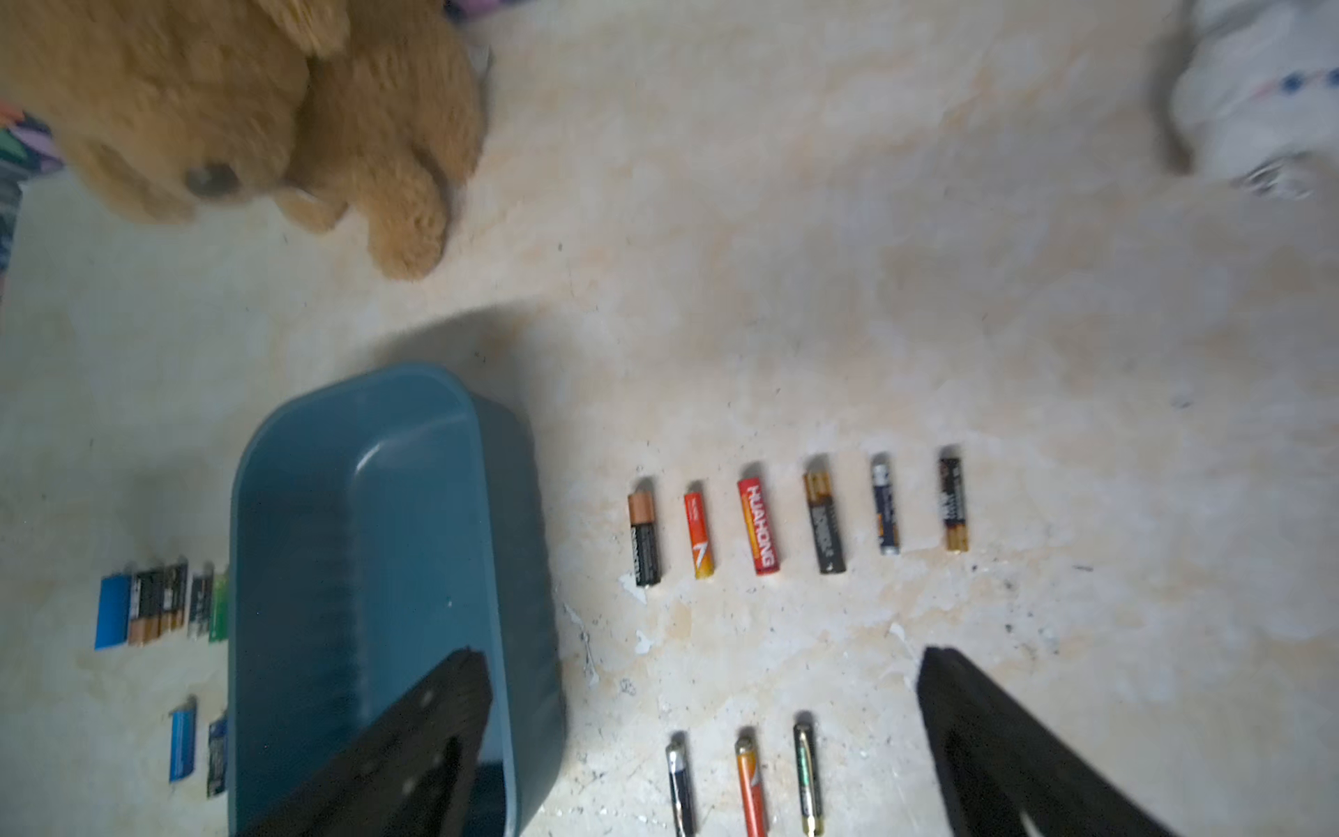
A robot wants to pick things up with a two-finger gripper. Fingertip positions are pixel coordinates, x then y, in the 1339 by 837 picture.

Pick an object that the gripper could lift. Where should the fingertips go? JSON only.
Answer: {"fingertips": [[674, 539], [728, 529]]}

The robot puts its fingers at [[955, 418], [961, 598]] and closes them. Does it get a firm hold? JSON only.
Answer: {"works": true}

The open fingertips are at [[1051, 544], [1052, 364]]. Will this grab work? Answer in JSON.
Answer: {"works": false, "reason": "misses"}

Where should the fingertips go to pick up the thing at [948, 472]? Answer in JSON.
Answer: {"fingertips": [[950, 604], [953, 413]]}

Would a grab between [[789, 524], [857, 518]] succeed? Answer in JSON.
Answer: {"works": true}

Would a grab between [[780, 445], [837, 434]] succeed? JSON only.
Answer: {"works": false, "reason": "misses"}

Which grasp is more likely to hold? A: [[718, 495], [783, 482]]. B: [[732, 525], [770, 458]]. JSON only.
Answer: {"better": "A", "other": "slips"}

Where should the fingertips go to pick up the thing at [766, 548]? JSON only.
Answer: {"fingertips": [[728, 531], [788, 518]]}

